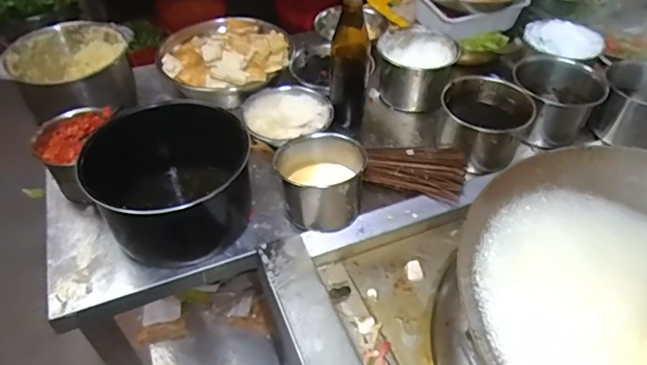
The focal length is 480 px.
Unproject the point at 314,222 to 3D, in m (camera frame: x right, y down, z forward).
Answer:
(-0.013, 0.060, 0.722)

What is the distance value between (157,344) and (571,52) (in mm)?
1166

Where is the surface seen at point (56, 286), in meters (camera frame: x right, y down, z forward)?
(-0.371, 0.145, 0.665)

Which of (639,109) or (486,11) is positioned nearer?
(639,109)

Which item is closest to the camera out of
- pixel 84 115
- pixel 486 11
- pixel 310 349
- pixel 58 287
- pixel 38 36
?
pixel 310 349

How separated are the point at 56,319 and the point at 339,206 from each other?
0.410 m

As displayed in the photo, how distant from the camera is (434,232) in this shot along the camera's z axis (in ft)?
2.541

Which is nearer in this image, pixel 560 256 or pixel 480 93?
pixel 560 256

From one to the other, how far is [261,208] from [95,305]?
0.277 metres

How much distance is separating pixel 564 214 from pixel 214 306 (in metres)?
0.917

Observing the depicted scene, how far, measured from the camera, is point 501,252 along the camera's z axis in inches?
23.20

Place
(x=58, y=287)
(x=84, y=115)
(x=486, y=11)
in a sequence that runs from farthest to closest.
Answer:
(x=486, y=11) > (x=84, y=115) > (x=58, y=287)

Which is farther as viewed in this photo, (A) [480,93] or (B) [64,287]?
(A) [480,93]

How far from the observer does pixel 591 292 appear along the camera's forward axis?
580 mm

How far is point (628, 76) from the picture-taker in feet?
2.714

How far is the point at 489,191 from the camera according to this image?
0.616m

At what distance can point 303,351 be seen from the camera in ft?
1.935

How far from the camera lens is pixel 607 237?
0.639 meters

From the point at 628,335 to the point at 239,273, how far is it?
0.952m

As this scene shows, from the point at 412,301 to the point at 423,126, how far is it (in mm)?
353

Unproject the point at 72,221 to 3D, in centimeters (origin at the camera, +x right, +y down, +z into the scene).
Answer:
(-38.7, 6.0, 73.8)

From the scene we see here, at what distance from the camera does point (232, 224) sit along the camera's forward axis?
0.728m

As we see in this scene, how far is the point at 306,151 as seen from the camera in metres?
0.746
